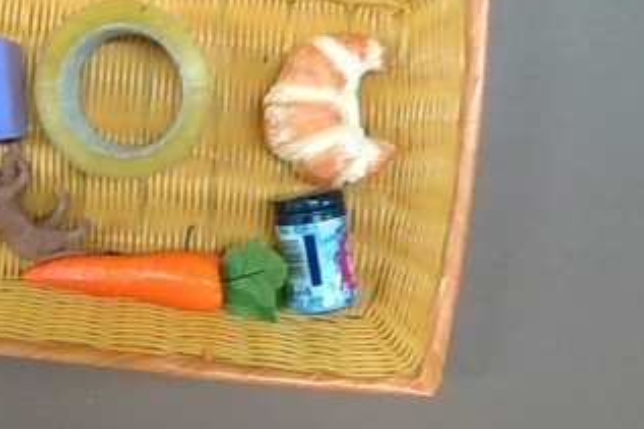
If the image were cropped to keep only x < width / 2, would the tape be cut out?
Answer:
no
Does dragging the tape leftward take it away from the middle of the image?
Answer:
yes
